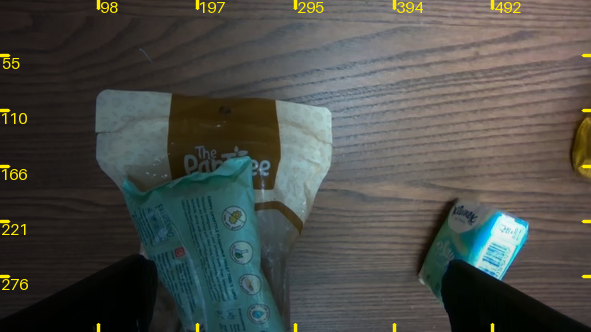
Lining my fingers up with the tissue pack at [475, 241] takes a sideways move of 119 mm to the right.
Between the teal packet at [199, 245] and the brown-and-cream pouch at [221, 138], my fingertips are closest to the teal packet.
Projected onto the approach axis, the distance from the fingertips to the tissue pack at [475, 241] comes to 84 mm.
